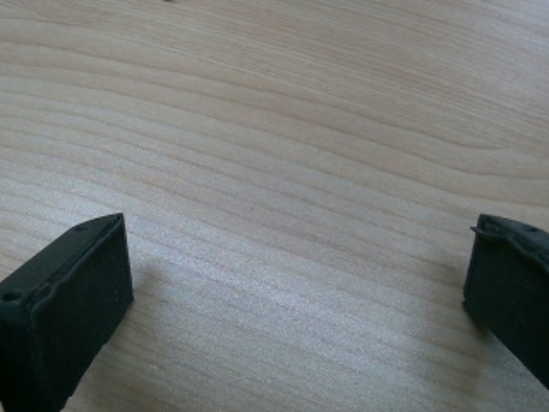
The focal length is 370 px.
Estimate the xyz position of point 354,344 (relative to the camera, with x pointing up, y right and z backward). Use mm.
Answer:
(-35, 20, -95)

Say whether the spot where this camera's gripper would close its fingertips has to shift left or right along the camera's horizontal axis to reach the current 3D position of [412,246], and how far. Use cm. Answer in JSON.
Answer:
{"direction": "right", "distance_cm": 3.3}

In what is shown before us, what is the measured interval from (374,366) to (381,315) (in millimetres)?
13

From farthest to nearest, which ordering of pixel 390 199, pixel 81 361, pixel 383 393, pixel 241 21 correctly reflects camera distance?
pixel 241 21
pixel 390 199
pixel 383 393
pixel 81 361

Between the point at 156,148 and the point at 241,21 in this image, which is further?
the point at 241,21

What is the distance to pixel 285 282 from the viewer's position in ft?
0.333

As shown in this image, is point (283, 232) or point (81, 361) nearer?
point (81, 361)

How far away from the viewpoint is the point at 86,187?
11.3cm

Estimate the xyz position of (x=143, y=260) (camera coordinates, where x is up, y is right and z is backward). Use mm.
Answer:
(-15, -37, -104)

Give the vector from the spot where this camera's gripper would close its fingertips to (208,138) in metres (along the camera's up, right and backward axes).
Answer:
(0.029, -0.028, -0.009)

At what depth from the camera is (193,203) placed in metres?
0.111

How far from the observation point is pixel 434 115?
12.6 cm

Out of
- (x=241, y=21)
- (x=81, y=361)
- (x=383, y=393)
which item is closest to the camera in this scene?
(x=81, y=361)

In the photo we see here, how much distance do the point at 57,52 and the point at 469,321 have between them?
0.164 m

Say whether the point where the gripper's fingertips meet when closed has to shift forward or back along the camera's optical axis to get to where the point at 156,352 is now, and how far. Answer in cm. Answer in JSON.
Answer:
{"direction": "back", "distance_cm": 1.9}

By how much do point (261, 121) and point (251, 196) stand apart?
0.028 meters

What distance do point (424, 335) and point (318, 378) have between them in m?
0.029

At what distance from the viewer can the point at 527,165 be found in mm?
118

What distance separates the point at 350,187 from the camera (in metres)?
0.114

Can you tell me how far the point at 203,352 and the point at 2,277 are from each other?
0.060 metres

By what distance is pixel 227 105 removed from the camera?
12.7 centimetres

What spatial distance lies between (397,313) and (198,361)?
0.172 feet

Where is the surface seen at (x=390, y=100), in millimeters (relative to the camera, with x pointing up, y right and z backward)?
(36, 40, -129)

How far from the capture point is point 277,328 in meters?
0.096

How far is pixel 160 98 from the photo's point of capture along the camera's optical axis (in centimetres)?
12.8

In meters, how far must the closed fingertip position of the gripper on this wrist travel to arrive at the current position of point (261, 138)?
0.032

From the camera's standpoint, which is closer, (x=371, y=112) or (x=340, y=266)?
(x=340, y=266)
